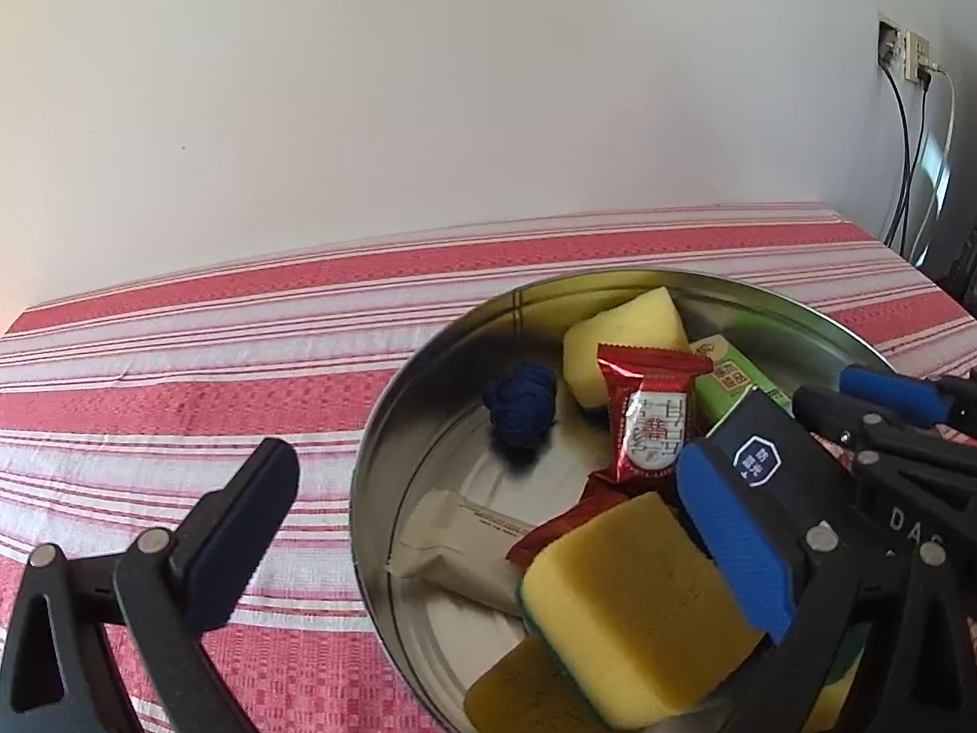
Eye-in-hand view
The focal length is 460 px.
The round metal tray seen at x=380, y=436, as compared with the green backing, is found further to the left in the image.
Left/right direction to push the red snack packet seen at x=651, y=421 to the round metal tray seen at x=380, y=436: left.
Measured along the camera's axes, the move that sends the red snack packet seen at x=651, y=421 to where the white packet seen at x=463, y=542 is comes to 0.08m left, 0.04m down and 0.02m back.
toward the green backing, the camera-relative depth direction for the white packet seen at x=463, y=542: closer
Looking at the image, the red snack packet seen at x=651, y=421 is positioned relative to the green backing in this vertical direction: up.
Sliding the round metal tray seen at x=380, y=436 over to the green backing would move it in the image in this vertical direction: down.
